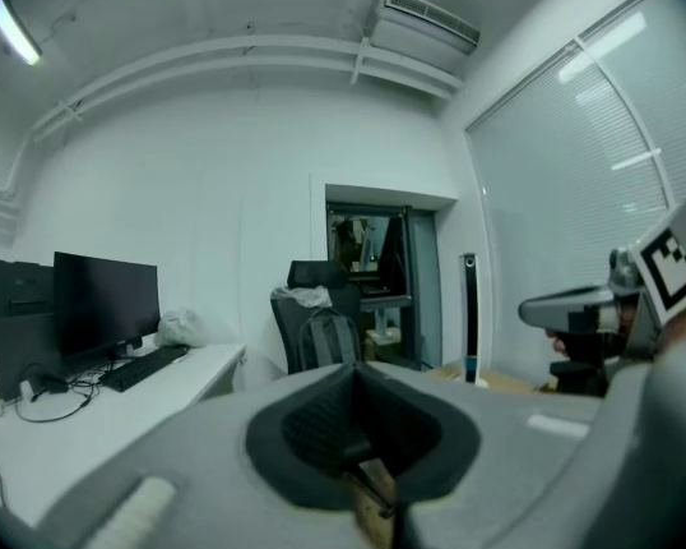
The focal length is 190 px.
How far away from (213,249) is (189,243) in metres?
0.214

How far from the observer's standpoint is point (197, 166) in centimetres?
123.9

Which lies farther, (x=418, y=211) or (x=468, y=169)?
(x=418, y=211)

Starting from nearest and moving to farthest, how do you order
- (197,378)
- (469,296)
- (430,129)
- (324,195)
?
(197,378) < (469,296) < (324,195) < (430,129)

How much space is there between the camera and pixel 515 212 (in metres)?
1.174

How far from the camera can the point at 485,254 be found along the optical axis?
1.468 meters

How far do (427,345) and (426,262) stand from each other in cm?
94.6

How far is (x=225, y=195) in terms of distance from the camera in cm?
128.0

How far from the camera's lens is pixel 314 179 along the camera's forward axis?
142.2 cm

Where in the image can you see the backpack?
(328,337)

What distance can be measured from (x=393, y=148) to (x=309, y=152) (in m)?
0.797

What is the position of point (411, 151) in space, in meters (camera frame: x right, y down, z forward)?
(0.667, -1.211, 1.633)

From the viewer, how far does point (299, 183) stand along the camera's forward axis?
1396mm

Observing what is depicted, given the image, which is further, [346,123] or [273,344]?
[346,123]

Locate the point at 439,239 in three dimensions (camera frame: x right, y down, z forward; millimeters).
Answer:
(1092, -397, 2026)

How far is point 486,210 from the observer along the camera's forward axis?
1.444 meters

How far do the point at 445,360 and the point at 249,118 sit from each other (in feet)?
10.431

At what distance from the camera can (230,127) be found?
4.276 ft
